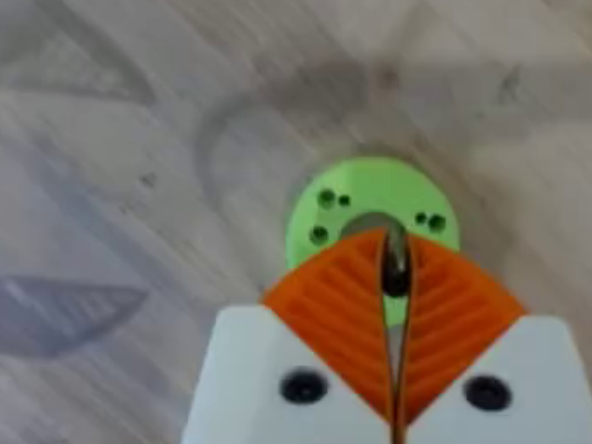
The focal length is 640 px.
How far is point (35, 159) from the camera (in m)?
0.320
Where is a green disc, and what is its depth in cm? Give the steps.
Location: (371, 187)
Endpoints: (291, 216), (447, 199)
Apparent size = √((447 − 291)² + (216 − 199)²) = 157 px
True size ≈ 7.8 cm
Distance = focal length × true size ÷ apparent size = 640 × 7.8 ÷ 157 = 31.8 cm
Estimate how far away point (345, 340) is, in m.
0.154
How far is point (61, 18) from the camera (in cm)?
30.5
